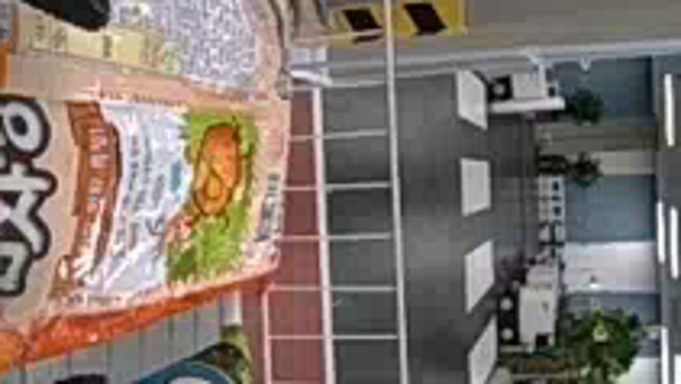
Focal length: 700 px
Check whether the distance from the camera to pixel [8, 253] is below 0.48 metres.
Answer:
yes
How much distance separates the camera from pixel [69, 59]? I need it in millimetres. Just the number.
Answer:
203
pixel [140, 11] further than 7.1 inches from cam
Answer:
yes
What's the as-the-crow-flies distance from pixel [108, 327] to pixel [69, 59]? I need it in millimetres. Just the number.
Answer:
91
